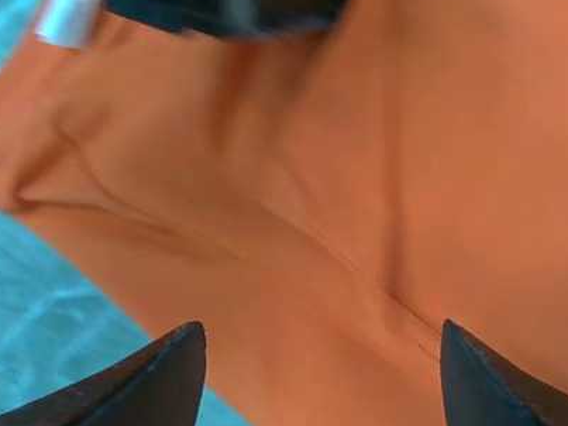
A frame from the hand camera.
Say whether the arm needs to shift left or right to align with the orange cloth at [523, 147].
Right.
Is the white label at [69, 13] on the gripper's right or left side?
Left.
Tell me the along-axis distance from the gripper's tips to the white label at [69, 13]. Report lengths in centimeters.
18.5 centimeters.
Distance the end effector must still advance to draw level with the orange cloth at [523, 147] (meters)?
0.108 meters.
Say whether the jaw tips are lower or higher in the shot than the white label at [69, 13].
Lower.
